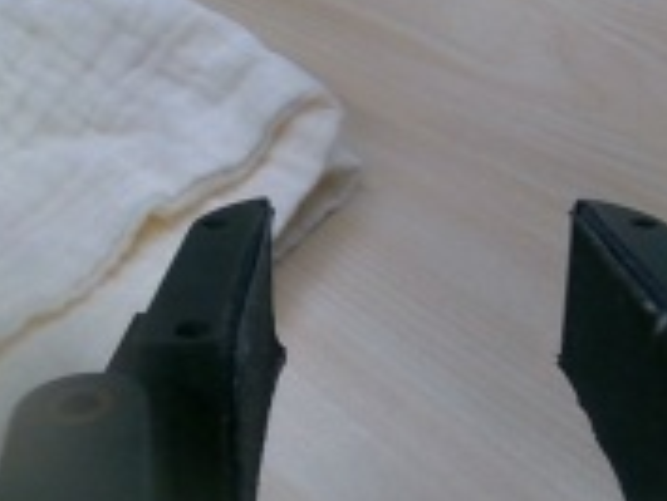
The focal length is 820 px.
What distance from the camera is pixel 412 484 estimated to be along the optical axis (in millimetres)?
164

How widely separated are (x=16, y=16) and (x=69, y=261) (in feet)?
0.258

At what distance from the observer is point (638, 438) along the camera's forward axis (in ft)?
0.264

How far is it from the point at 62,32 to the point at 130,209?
0.189 ft

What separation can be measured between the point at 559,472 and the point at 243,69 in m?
0.114

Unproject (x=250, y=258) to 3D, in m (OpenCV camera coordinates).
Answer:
(-0.009, 0.001, 0.091)

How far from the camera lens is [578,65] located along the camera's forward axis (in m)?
0.222

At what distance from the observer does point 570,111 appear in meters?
0.213

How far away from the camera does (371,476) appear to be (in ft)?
0.546

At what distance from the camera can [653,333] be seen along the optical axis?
76mm

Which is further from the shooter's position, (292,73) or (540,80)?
(540,80)

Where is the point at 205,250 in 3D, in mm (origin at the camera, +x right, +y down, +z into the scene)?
(-14, 0, 92)

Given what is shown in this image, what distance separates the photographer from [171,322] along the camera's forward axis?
0.078 metres

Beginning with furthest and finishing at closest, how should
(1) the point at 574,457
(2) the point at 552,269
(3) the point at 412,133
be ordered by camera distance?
(3) the point at 412,133 > (2) the point at 552,269 > (1) the point at 574,457

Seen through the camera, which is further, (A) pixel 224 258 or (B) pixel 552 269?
(B) pixel 552 269

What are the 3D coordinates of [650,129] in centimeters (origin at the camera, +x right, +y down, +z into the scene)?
(8.1, -3.1, 20.6)

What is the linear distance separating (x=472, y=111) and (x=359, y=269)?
5.7 centimetres

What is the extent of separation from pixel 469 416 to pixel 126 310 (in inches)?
2.97

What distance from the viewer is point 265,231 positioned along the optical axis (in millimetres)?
99

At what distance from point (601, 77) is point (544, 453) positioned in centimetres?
10.8

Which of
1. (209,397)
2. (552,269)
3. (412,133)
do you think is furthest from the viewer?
(412,133)

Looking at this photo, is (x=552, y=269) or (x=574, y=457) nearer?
(x=574, y=457)

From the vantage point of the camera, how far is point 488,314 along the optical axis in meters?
0.183
